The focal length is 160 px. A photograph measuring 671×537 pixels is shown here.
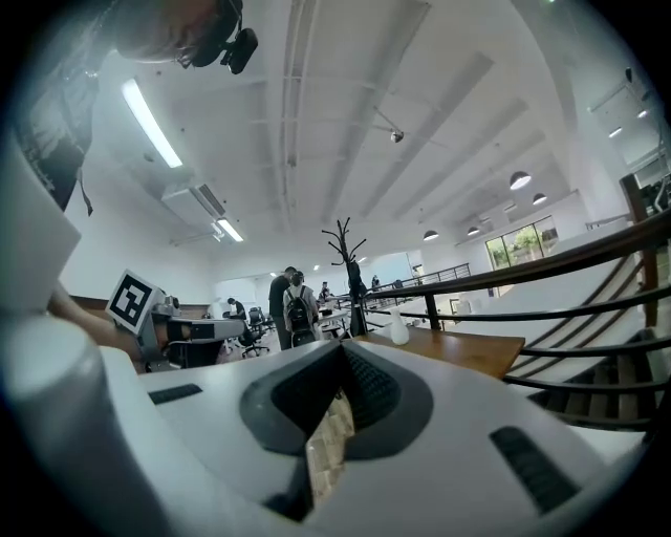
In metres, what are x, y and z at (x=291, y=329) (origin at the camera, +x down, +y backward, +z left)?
(0.923, -2.039, 0.662)

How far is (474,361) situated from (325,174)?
3.76 m

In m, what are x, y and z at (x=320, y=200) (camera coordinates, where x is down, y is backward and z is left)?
(-1.715, -4.130, 0.533)

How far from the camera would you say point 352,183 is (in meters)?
3.79

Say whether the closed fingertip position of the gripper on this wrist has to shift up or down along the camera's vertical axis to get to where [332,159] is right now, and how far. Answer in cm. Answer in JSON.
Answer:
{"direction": "up", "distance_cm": 215.8}

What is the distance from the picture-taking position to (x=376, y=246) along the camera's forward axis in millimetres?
5602

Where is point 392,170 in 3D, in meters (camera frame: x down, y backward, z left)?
(-2.369, -3.568, -1.346)

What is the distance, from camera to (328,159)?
2848mm

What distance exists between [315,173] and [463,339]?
360.1cm

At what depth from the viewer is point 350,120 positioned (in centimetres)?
200.1

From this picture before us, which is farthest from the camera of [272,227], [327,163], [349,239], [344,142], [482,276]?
[349,239]

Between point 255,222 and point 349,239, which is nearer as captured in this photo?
point 255,222

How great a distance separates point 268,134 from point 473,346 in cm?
321.1

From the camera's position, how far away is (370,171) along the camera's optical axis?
11.491ft

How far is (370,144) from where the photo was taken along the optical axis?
2.69 metres

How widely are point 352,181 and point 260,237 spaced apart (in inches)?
133.85

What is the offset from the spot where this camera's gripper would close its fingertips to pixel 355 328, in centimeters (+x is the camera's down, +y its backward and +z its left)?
(69.2, -160.3, -19.1)

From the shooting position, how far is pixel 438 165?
326.0 centimetres

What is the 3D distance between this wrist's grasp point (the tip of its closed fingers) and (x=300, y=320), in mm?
2142

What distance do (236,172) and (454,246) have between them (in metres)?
7.17

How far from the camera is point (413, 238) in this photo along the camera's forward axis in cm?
566.8

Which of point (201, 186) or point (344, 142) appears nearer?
point (201, 186)

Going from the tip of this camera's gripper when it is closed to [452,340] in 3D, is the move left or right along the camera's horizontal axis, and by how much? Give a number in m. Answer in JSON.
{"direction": "right", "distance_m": 0.585}

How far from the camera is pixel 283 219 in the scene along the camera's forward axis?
4.40 metres

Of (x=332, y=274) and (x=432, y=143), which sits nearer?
(x=432, y=143)

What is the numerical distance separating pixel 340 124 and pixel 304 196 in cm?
198.5

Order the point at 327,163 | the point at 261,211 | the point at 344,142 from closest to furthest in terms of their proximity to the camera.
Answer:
the point at 344,142 < the point at 327,163 < the point at 261,211
